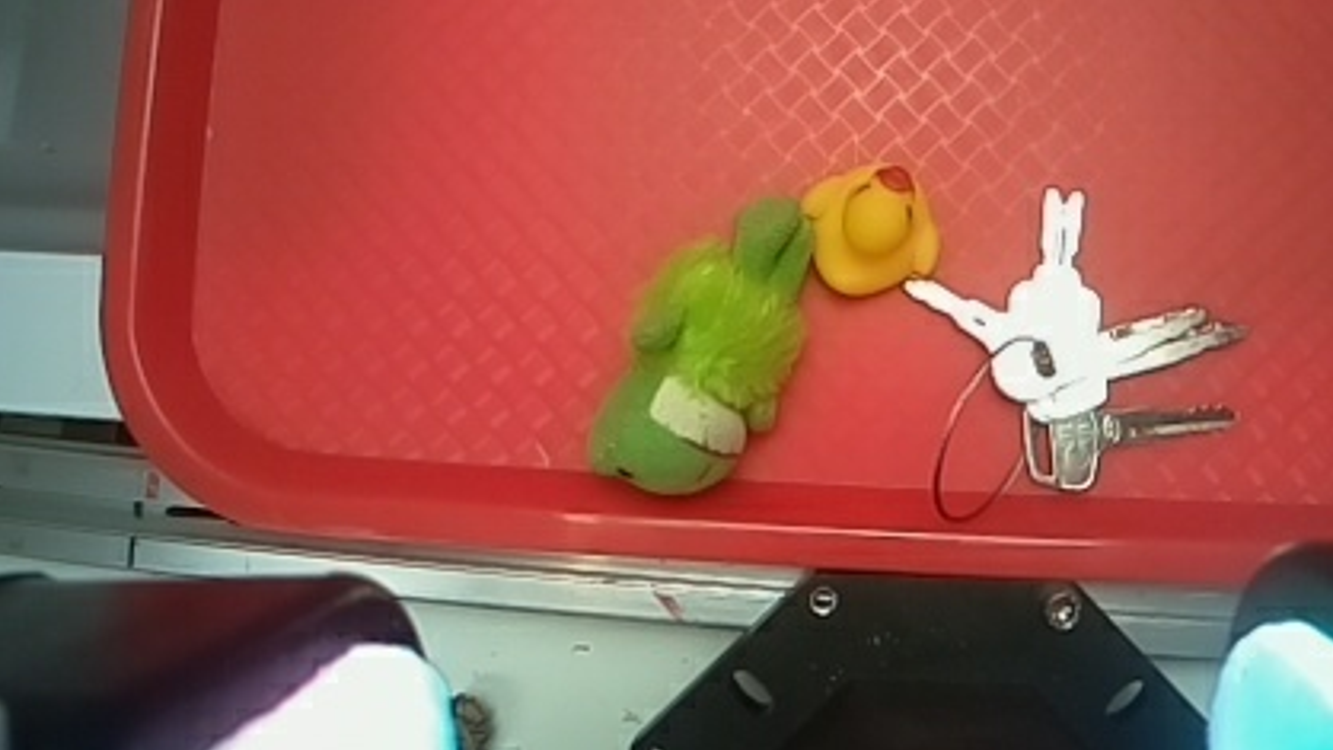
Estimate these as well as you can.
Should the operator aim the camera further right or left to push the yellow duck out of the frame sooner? Left
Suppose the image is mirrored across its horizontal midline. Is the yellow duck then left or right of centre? Right
